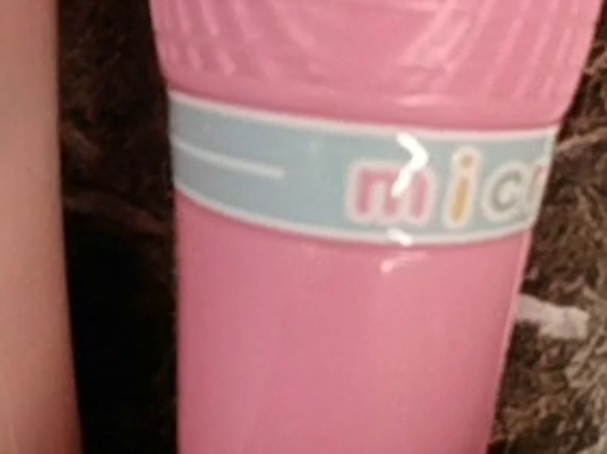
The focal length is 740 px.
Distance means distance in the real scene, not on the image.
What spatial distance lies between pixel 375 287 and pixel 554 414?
1.95 inches

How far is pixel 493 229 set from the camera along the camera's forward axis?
64 millimetres

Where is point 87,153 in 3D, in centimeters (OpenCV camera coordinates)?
(-3.0, -1.0, 10.0)

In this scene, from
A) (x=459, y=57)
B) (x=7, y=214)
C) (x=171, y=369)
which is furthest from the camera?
(x=171, y=369)

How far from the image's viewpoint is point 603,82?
85mm

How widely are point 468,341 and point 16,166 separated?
5.0 centimetres

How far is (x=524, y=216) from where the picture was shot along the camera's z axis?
68 mm

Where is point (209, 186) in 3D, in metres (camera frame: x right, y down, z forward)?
(-0.008, -0.004, 0.064)

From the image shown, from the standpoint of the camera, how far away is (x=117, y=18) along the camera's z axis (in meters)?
0.094

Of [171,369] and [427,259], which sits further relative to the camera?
[171,369]

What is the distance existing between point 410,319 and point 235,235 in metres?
0.017

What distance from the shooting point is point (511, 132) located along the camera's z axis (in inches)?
2.41

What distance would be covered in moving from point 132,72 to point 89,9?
0.011m

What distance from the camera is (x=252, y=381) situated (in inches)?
2.62

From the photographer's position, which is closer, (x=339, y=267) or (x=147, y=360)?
(x=339, y=267)

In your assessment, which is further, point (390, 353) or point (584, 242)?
point (584, 242)

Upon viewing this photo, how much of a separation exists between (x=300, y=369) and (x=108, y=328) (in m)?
0.049

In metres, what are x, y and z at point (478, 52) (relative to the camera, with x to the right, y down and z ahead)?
(0.014, -0.014, 0.056)

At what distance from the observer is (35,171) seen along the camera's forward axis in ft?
0.257

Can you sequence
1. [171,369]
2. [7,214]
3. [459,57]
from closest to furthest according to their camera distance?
[459,57] → [7,214] → [171,369]

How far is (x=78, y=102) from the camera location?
0.322ft

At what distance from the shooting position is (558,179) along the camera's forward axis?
89 millimetres

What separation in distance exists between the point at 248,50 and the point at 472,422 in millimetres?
44
